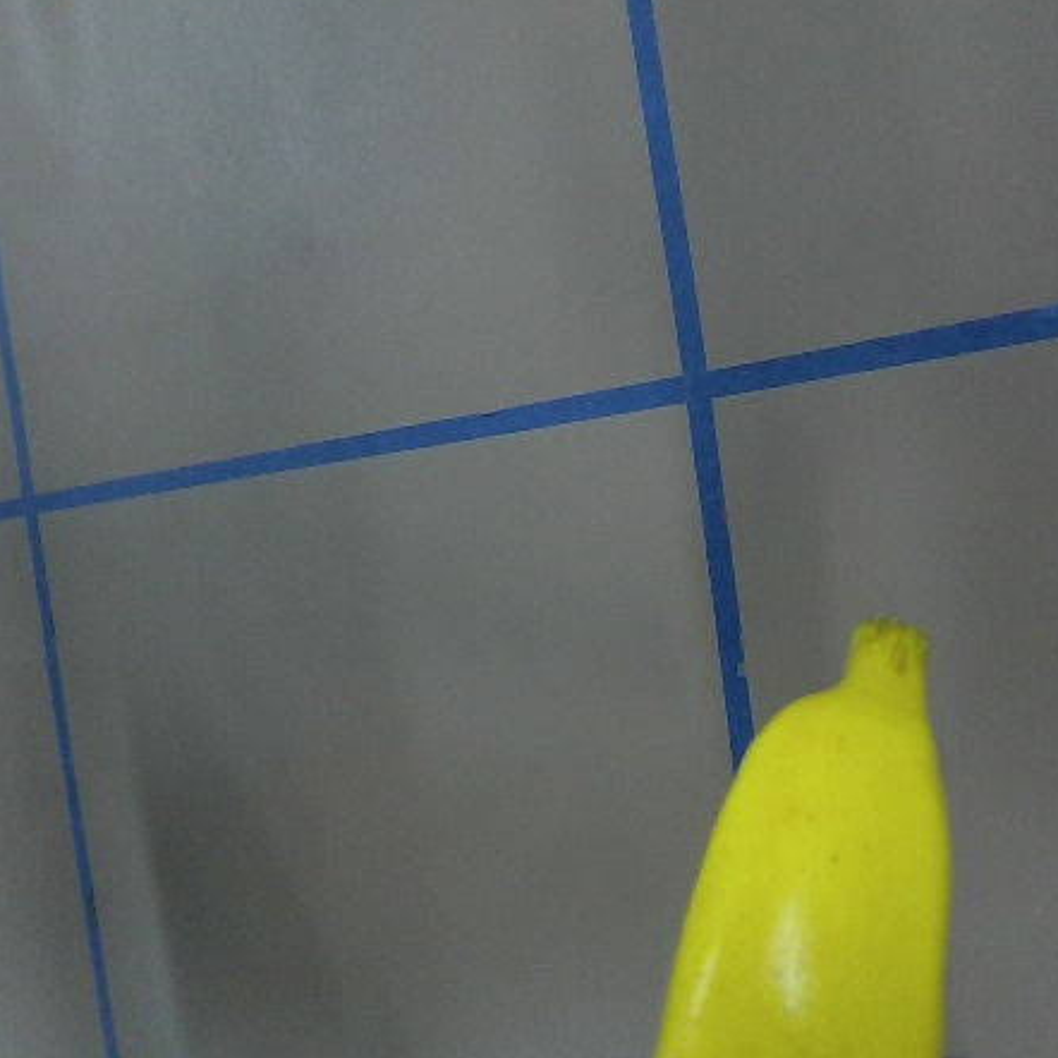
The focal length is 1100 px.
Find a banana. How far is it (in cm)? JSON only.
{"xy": [812, 953], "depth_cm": 14.1}
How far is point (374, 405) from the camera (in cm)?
46.9
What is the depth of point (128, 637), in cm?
55.7
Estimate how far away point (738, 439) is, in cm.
39.2
